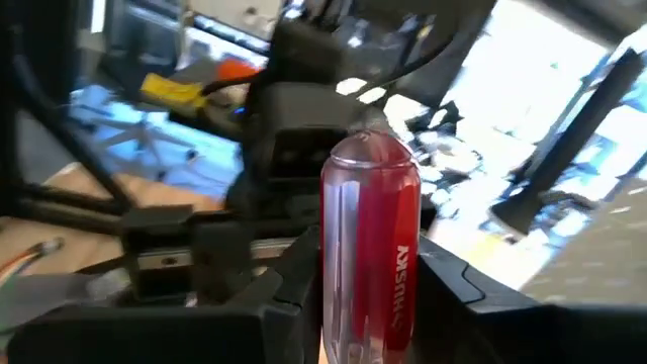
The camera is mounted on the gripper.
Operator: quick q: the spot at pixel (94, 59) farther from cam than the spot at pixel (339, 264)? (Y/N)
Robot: Y
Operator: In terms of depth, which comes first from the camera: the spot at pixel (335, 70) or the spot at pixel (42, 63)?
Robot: the spot at pixel (335, 70)
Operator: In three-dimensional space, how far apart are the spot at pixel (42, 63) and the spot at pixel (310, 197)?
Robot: about 2273 millimetres
